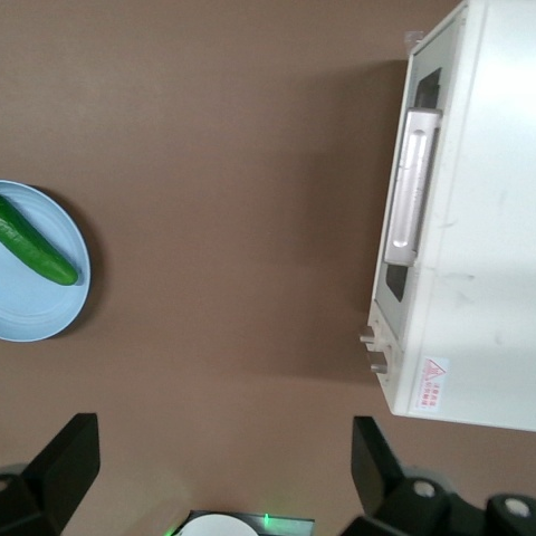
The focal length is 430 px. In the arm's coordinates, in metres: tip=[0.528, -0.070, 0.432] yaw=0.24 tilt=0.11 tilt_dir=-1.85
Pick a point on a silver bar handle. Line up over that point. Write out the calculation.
Silver bar handle: at (423, 122)
Where the gripper would land: (272, 235)
Error right in the image ≈ 0.132 m
Error up in the image ≈ 0.123 m
Image right, in the arm's axes = (cos(yaw), sin(yaw)) = (cos(0.24), sin(0.24)) = (0.971, 0.238)
Image up, in the arm's axes = (-sin(yaw), cos(yaw)) = (-0.238, 0.971)
Move = error right * image right + error up * image up = 0.132 * (0.971, 0.238) + 0.123 * (-0.238, 0.971) = (0.099, 0.151) m
New position = tip + move = (0.528, -0.070) + (0.099, 0.151) = (0.627, 0.081) m
Length of the move = sqrt(0.099^2 + 0.151^2) = 0.181 m
Lined up before the move (within 0.02 m)? 0.181 >= 0.02, so no
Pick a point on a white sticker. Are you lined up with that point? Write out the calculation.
White sticker: at (436, 367)
Where the gripper would land: (272, 235)
Error right in the image ≈ 0.152 m
Error up in the image ≈ -0.090 m
Image right, in the arm's axes = (cos(yaw), sin(yaw)) = (cos(0.24), sin(0.24)) = (0.971, 0.238)
Image up, in the arm's axes = (-sin(yaw), cos(yaw)) = (-0.238, 0.971)
Move = error right * image right + error up * image up = 0.152 * (0.971, 0.238) + (-0.090) * (-0.238, 0.971) = (0.169, -0.051) m
New position = tip + move = (0.528, -0.070) + (0.169, -0.051) = (0.697, -0.121) m
Length of the move = sqrt(0.169^2 + (-0.051)^2) = 0.177 m
Lined up (within 0.02 m)? 0.177 >= 0.02, so no
